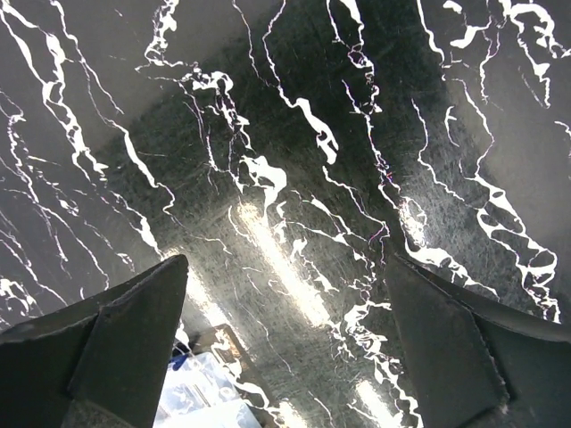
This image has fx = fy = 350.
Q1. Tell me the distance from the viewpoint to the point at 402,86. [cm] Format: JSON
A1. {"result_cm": 23.3}

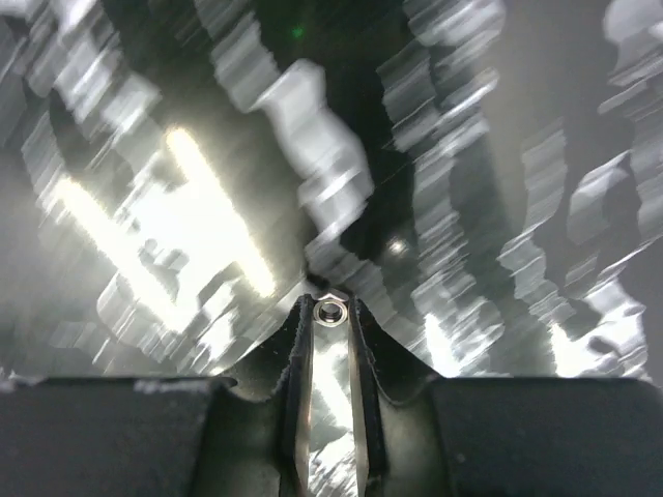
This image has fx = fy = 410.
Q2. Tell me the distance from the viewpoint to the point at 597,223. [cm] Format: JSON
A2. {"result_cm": 13.6}

